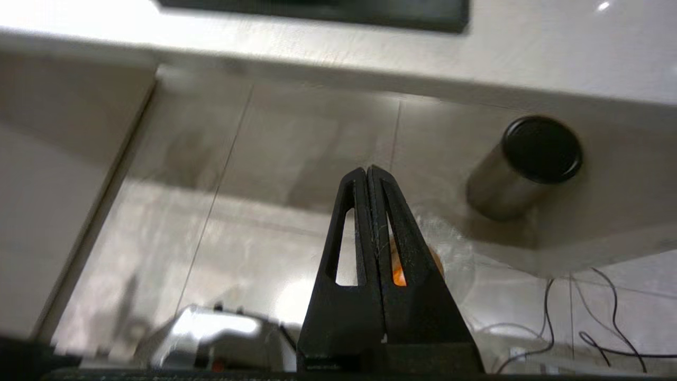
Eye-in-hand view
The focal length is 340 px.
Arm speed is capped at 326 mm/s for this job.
I'm curious how long the brushed steel cylinder located at (497, 195) is. Say it as you would aloud. Thirty-seven centimetres.
Give me the depth of the brushed steel cylinder located at (497, 195). Say it as you would aloud. One hundred centimetres.
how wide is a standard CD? A standard CD is 120 mm in diameter.
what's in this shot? A black gripper points down over a tiled floor, with a grey cylinder with a black top on the right, some dark cables, and a pale countertop along the top.
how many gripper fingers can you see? Two
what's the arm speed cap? 326 mm/s
need width of the brushed steel cylinder located at (497, 195)
Say it as you would aloud. Twenty centimetres.
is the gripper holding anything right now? Nothing that can be seen
